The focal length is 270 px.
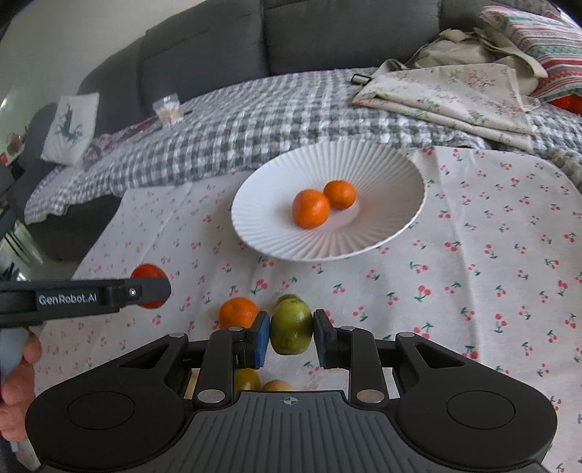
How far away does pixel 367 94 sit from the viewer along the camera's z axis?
1.190 ft

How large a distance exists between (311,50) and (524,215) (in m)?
0.753

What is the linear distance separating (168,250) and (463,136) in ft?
1.454

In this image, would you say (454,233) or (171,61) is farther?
(171,61)

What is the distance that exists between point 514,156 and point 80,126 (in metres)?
1.507

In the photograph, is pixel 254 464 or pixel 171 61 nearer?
pixel 254 464

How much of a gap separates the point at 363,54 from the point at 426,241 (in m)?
0.679

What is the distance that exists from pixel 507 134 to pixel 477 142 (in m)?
0.063

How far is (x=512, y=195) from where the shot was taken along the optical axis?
0.243 m

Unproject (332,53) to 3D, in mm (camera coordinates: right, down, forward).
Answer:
(122, -592, 647)

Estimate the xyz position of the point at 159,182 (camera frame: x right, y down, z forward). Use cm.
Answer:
(-26.0, -13.6, 47.8)

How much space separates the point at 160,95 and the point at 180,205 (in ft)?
2.582

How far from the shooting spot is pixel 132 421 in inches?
1.67

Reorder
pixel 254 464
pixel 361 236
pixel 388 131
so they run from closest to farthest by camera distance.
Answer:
pixel 254 464, pixel 361 236, pixel 388 131

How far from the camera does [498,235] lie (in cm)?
22.3

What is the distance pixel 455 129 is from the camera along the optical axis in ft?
1.046

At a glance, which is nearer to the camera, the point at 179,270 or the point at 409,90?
the point at 179,270

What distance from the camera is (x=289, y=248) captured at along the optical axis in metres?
0.245

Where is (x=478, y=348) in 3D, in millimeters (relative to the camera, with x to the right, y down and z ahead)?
(144, 75, 163)

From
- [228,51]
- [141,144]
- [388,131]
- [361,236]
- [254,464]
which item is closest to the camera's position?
[254,464]

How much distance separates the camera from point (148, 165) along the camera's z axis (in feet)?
1.572

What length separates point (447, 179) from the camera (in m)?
0.297

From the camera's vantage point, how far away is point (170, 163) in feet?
1.510
